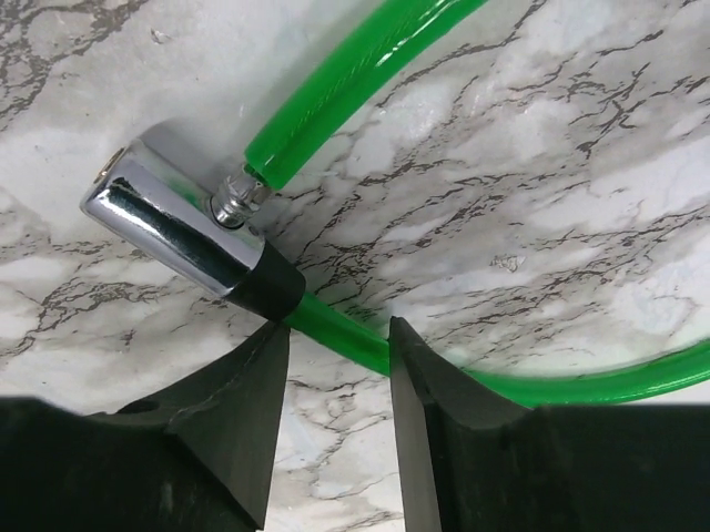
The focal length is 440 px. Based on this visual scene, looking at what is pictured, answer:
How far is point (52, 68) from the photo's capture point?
97 mm

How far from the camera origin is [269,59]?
0.333ft

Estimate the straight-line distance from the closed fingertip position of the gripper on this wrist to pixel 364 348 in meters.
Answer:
0.013

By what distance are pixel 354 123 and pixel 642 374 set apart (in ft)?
0.561

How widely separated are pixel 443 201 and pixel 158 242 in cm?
8.0

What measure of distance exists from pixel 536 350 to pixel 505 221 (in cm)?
6.8

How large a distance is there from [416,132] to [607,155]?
5.9 cm

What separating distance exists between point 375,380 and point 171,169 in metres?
0.111

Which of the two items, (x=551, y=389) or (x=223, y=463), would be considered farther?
(x=551, y=389)

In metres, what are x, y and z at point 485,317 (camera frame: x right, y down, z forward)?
(0.047, 0.017, 0.162)

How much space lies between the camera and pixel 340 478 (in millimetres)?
219

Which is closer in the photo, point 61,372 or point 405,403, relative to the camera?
point 405,403

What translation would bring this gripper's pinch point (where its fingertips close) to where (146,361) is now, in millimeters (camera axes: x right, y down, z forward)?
(-69, 14, 5)

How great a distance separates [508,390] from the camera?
0.184 m

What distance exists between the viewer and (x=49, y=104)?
0.332ft

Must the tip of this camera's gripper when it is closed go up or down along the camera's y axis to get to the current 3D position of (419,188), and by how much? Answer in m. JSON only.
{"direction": "up", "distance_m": 0.043}

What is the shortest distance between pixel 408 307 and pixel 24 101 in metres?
0.122

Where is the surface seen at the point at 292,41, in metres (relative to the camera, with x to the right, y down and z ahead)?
(-0.015, -0.053, 0.100)

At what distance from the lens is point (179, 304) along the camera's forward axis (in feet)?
0.462

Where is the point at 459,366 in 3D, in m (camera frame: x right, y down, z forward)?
(0.042, 0.039, 0.177)

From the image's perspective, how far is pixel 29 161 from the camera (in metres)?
0.108

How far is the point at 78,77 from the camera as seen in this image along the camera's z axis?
0.323ft

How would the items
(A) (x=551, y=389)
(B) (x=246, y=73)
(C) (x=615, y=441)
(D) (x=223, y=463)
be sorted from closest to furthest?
(C) (x=615, y=441) < (D) (x=223, y=463) < (B) (x=246, y=73) < (A) (x=551, y=389)

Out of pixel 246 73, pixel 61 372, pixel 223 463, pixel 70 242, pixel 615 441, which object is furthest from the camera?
pixel 61 372

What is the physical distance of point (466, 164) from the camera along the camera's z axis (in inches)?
4.88

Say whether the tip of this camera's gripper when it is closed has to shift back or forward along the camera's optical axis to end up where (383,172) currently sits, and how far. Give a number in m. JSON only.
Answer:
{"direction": "back", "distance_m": 0.027}

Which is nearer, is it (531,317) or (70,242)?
(70,242)
